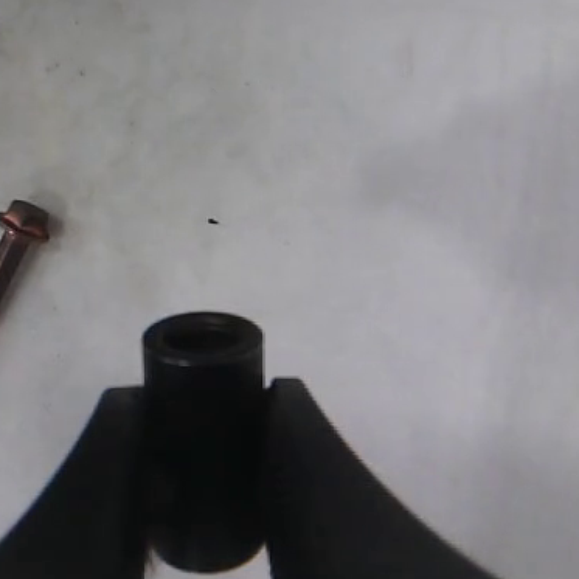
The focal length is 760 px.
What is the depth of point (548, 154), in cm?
23.7
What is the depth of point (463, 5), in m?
0.244
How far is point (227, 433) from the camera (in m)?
0.104
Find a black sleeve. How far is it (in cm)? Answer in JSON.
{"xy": [204, 441], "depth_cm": 10.4}
